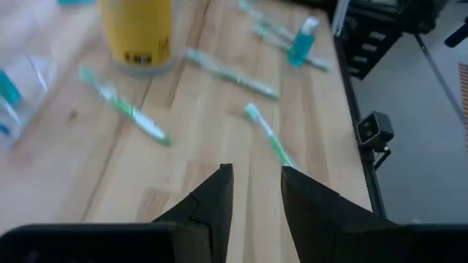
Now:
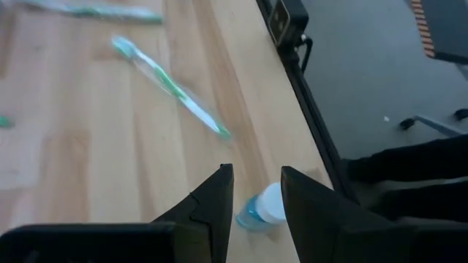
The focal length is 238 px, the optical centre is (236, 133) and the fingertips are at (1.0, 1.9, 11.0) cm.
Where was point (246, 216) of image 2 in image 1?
out of view
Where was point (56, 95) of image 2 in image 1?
[200, 132]
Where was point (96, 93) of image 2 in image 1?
[227, 140]
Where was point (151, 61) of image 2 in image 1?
[268, 128]
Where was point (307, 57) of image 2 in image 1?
[382, 160]
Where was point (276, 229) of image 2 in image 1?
out of view
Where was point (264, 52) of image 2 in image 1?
[348, 146]
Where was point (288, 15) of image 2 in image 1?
[378, 129]
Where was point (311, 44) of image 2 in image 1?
[388, 153]
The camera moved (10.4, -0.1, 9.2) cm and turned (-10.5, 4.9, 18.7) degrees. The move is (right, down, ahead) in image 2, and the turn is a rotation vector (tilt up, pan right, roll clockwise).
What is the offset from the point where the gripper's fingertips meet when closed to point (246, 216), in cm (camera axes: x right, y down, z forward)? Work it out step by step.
Match in image 1: out of view, so can't triangulate
Estimated depth ~ 19.3 cm
Right of the camera = (x - centre x) * depth / focal length = (246 - 236) * 19.3 / 238 = 0.8 cm
Down from the camera = (y - centre y) * depth / focal length = (216 - 133) * 19.3 / 238 = 6.7 cm
Offset = (right, down, depth) - fingertips = (0.8, 6.7, 19.3) - (1.0, 1.9, 11.0) = (-0.2, 4.8, 8.3) cm
Would the fingertips close on that exact spot? no
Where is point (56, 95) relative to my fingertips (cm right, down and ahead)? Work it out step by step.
Match in image 1: (200, 132)
Lens distortion: small
With the camera's turn undone = (200, 132) rotated by (10.5, -4.9, -18.7) degrees = (173, 104)
Disparity in x = 173 - 56 = 117 px
Pixels from centre = 173 - 236 = -63 px
Depth = (focal length * move right - pixels from centre * move ahead) / disparity = (238 * 10.4 - (-63) * 9.2) / 117 = (2475.2 - (-579.6)) / 117 = 3054.8 / 117 = 26.1 cm
Right of the camera ~ -20.0 cm
Down from the camera ~ -4.3 cm
Offset = (right, down, depth) - fingertips = (-20.0, -4.3, 26.1) - (1.0, 1.9, 11.0) = (-21.0, -6.2, 15.1) cm
Would the fingertips close on that exact spot? no
